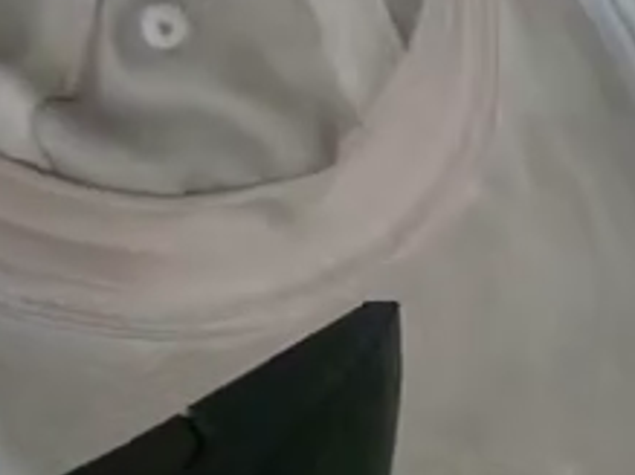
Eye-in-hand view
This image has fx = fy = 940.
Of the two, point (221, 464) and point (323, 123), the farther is point (323, 123).
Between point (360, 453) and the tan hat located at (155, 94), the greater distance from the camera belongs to the tan hat located at (155, 94).
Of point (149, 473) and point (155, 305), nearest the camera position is point (149, 473).
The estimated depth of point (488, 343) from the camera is 0.170 m.
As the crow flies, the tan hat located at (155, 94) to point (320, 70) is 0.033 m.
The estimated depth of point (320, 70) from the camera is 0.178 m.
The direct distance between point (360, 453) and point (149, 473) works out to 0.028 m.
